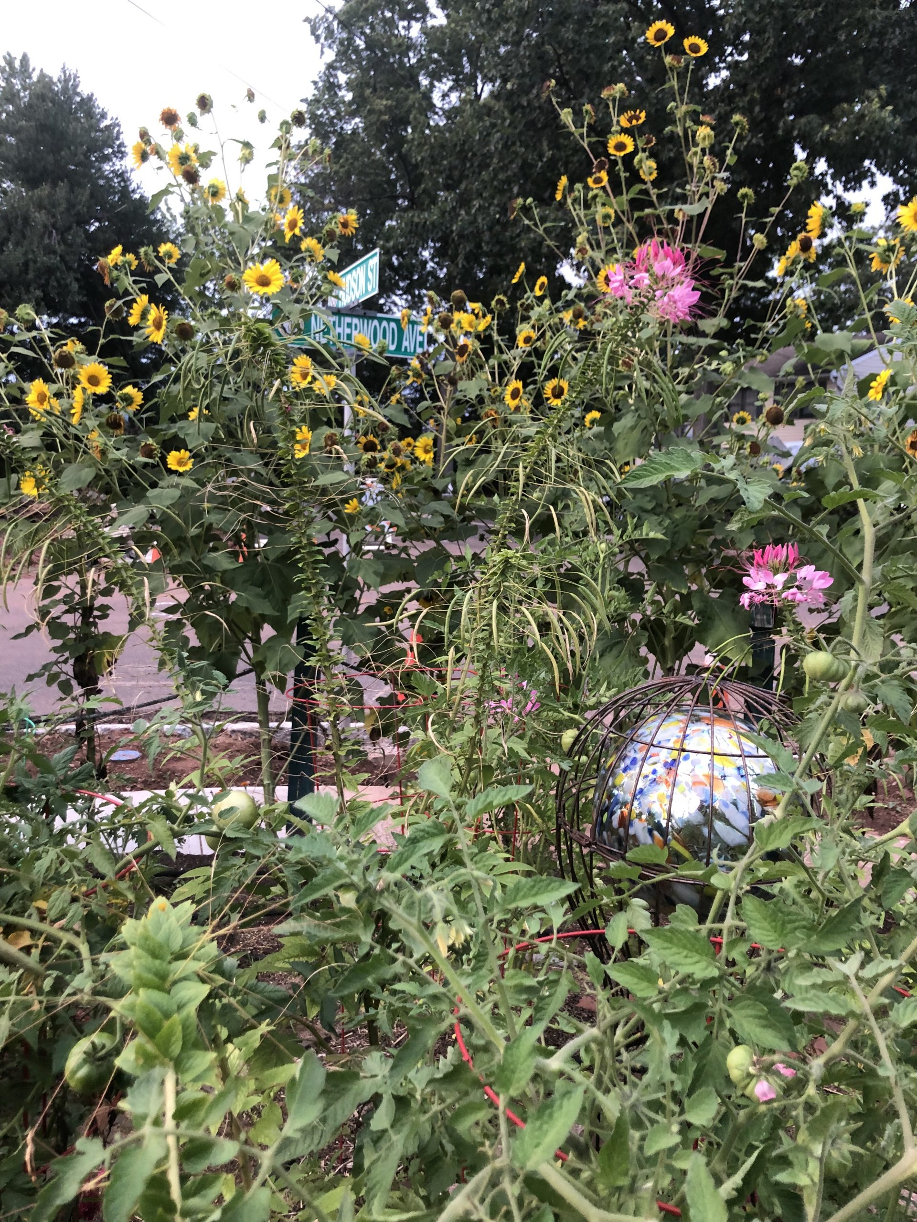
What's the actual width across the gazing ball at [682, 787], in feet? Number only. 0.8
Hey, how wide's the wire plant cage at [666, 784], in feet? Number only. 1.2
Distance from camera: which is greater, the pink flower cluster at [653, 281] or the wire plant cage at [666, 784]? pink flower cluster
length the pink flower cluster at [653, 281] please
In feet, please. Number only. 0.6
